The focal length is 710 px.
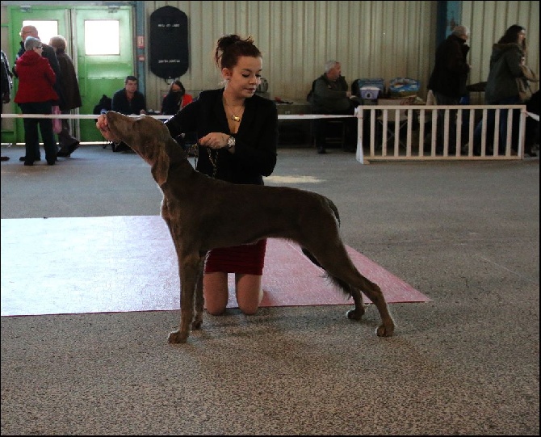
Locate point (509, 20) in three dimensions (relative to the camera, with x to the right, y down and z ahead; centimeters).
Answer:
(348, -288, 1036)

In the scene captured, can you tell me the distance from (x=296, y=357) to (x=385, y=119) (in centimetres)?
611

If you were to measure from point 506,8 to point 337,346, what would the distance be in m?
9.45

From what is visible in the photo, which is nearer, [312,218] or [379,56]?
[312,218]

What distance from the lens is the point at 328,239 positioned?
2025 mm

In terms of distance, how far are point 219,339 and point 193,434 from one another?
0.70 metres

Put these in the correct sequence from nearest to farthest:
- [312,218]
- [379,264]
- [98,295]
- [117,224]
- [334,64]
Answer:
[312,218] < [98,295] < [379,264] < [117,224] < [334,64]

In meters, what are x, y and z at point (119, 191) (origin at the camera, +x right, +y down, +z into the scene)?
(-1.17, -0.21, 5.55)

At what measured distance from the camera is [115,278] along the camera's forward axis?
284cm

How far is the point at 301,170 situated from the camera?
695 centimetres

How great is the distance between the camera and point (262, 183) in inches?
93.5

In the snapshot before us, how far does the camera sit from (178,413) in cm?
161

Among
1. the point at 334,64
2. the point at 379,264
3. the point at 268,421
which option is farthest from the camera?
the point at 334,64

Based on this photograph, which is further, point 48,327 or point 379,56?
point 379,56

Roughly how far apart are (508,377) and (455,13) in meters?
9.22

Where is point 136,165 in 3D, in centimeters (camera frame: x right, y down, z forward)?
(-139, -54, 737)

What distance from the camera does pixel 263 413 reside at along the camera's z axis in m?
1.62

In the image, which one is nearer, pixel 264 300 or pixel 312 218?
pixel 312 218

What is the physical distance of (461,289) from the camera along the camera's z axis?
2.77 meters

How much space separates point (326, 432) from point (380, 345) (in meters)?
0.65

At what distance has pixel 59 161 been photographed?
773 cm

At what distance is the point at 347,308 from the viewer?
251cm

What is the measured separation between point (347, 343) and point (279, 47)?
869cm
